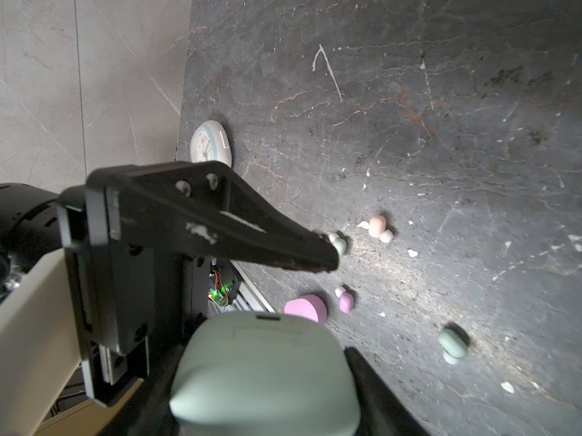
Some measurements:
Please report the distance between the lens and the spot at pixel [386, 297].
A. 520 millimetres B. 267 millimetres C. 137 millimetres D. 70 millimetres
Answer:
B
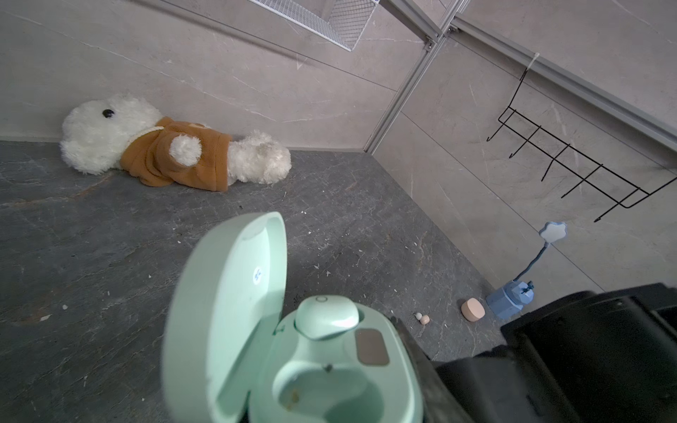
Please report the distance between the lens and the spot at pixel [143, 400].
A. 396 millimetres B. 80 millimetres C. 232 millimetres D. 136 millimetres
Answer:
C
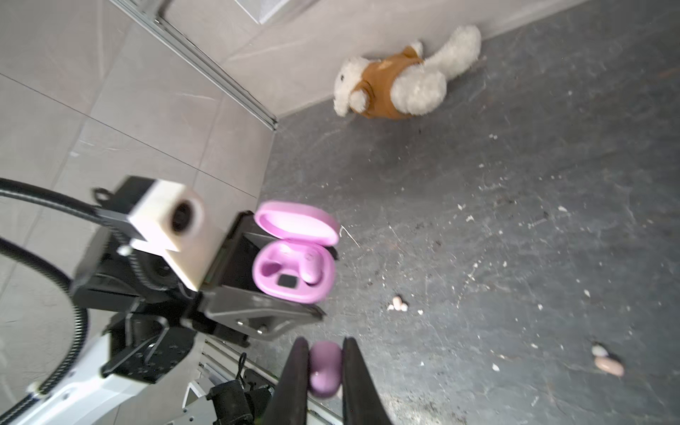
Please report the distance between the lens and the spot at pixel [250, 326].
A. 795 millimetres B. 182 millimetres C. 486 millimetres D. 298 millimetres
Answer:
B
